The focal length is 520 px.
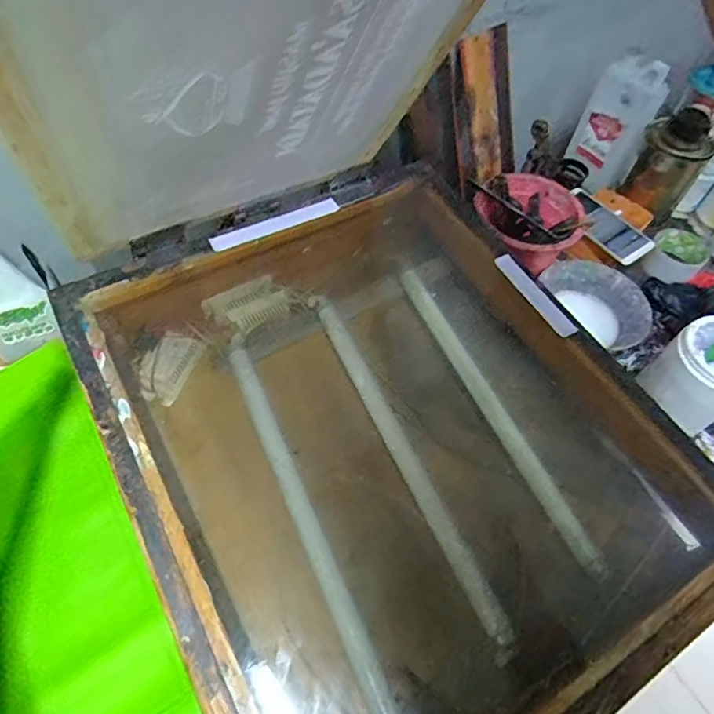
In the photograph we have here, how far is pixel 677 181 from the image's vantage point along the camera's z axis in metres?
0.85

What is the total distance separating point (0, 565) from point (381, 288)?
565 mm

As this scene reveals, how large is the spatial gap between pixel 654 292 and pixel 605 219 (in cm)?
13.5

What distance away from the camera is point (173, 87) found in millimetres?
328

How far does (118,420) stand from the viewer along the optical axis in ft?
1.60

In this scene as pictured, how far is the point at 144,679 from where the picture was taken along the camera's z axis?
493 millimetres

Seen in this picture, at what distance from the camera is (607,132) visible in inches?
33.72

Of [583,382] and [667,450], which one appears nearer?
[667,450]

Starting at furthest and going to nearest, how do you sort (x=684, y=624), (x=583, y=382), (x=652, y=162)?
(x=652, y=162) → (x=583, y=382) → (x=684, y=624)

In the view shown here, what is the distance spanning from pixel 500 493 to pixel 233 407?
13.42 inches

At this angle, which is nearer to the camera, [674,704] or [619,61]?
[619,61]

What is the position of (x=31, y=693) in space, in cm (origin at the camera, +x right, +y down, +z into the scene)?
(-29.8, 30.9, 47.7)

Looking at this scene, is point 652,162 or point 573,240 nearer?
point 573,240

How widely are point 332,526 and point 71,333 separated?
1.146ft

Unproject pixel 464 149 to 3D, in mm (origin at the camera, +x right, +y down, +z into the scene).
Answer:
(166, -319, 802)

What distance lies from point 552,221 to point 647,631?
552 mm

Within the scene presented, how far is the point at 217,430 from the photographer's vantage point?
2.131 feet

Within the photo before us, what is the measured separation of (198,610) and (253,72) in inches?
15.81

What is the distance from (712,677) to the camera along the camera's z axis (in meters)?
1.18

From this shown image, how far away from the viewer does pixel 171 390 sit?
2.069ft

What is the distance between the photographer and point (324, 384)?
678 mm

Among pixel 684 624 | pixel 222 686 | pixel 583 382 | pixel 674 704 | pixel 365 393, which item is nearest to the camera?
pixel 222 686

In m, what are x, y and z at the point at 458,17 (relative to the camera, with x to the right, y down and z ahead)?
(0.080, -0.267, 0.409)
